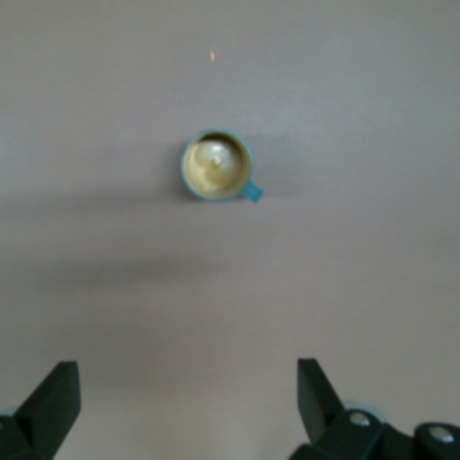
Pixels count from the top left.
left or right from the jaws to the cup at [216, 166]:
Right
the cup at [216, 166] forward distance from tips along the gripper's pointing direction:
364 mm
